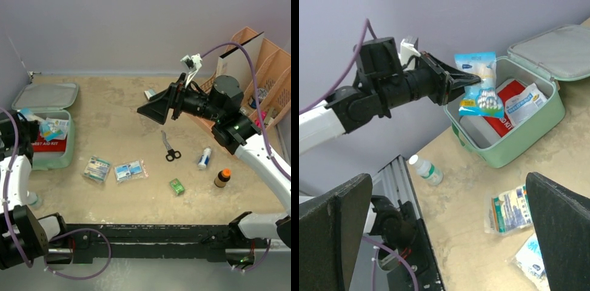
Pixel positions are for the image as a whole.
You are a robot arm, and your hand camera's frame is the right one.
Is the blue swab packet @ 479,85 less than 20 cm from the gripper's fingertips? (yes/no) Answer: no
